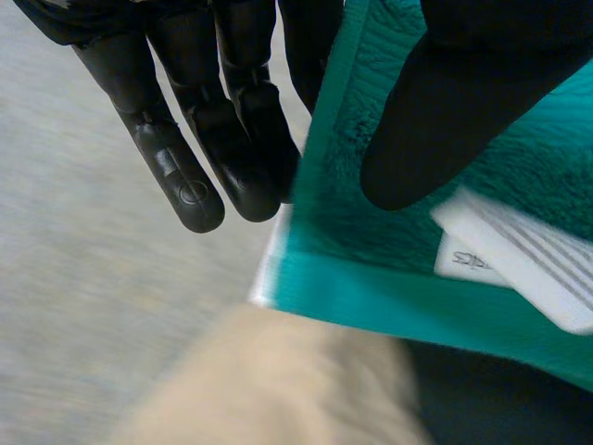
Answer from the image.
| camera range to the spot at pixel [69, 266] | 0.471 m. |
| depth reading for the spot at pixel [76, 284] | 0.475 m. |
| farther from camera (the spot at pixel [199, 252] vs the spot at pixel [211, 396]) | The spot at pixel [199, 252]. |
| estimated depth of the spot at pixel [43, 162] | 0.457 m. |
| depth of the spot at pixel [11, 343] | 0.450 m. |
